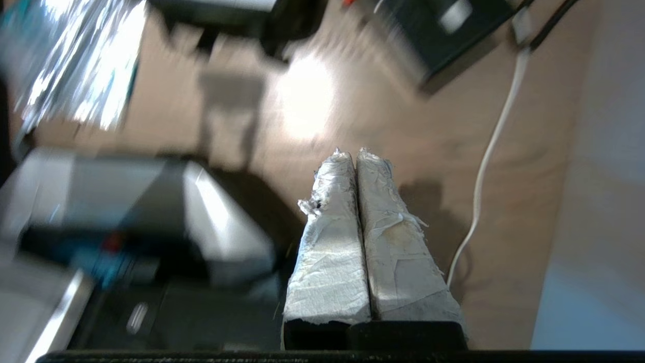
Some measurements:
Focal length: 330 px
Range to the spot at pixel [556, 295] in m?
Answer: 0.672 m.
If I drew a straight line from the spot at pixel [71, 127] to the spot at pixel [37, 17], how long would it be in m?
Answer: 0.215 m.
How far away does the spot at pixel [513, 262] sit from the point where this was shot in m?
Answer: 0.700 m.
